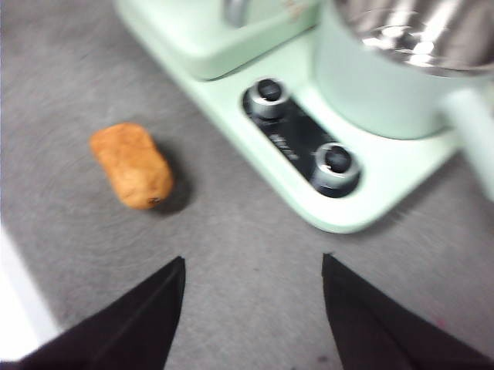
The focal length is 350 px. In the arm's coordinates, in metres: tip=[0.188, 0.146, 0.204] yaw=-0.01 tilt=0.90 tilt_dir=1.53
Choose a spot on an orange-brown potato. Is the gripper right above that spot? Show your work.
Orange-brown potato: at (132, 165)
Going straight down, the gripper lands at: (243, 334)
Offset right in the image ≈ -0.096 m
Offset up in the image ≈ 0.121 m
Image right, in the arm's axes = (cos(yaw), sin(yaw)) = (cos(-0.01), sin(-0.01)) = (1.000, -0.010)
Image up, in the arm's axes = (-sin(yaw), cos(yaw)) = (0.010, 1.000)
Move = offset right × image right + offset up × image up = -0.096 × (1.000, -0.010) + 0.121 × (0.010, 1.000) = (-0.095, 0.122) m
New position = tip + move = (0.188, 0.146) + (-0.095, 0.122) = (0.093, 0.268) m
Length of the move = √((-0.095)² + 0.122²) = 0.155 m
Lined up (within 0.02 m)? 0.155 ≥ 0.02, so no
